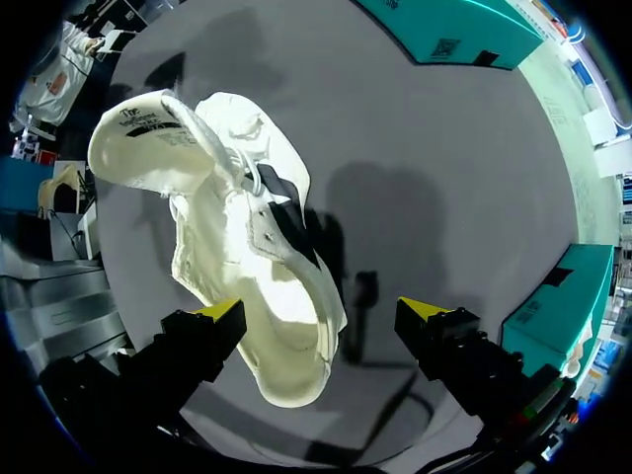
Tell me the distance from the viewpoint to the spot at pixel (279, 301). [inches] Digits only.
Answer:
6.8
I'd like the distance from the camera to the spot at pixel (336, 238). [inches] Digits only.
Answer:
8.3
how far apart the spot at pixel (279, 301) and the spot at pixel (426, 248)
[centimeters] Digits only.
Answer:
16.0
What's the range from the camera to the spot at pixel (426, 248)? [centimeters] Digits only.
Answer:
20.7
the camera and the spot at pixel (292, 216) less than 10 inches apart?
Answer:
yes
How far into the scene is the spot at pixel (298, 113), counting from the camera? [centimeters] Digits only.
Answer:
21.4
